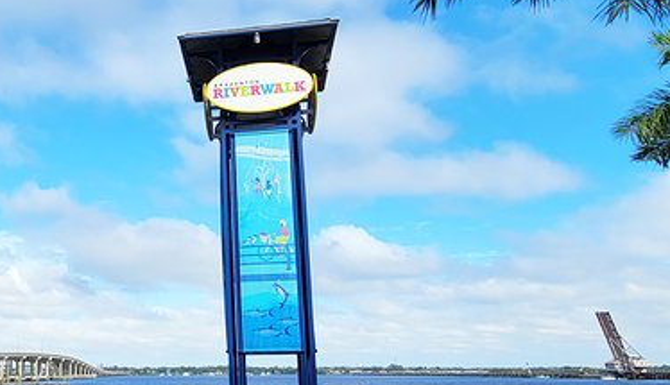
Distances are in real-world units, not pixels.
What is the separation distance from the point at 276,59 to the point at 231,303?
6.35m

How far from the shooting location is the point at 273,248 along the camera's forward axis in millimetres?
14834

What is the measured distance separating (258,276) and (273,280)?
34cm

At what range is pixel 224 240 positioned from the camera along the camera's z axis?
15.0m

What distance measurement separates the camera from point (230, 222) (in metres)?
15.0

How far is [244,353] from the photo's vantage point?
46.6 feet

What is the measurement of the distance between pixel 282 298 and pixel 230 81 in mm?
5447

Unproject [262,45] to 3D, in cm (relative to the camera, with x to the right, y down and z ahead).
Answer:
(-195, -368, 1633)

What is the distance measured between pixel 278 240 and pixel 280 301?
56.8 inches

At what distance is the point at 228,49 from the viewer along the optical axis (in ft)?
53.5

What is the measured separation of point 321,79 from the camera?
1716 cm

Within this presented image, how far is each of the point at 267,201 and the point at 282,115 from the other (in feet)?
7.70

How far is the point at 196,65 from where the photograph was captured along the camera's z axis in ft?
53.4

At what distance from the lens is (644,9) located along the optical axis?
31.2 feet

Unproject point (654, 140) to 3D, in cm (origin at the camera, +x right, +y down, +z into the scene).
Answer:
(801, -123, 1868)

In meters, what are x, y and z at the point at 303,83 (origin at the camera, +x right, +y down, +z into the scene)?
(-0.88, -2.59, 15.68)

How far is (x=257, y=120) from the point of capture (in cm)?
1609

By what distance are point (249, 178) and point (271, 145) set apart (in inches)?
38.3
